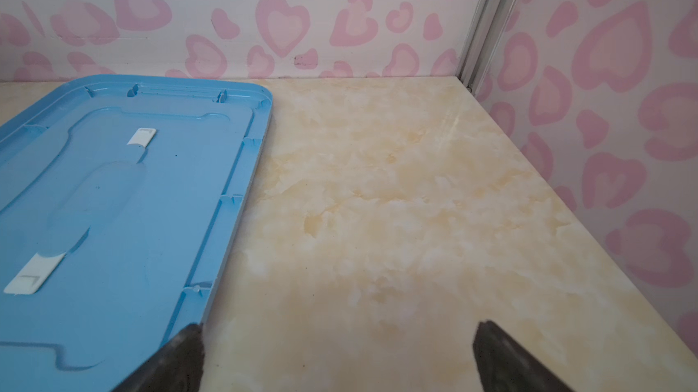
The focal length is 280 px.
Left/right offset of the flat blue lid located at (97,211) with respect to the end effector? No need to be exact. Say it as you would aloud.
Answer: Nineteen centimetres to the left.
fingertips to the flat blue lid located at (97,211), forward component along the approach axis only? No need to be exact. Say it as you would aloud.
Answer: Twelve centimetres.
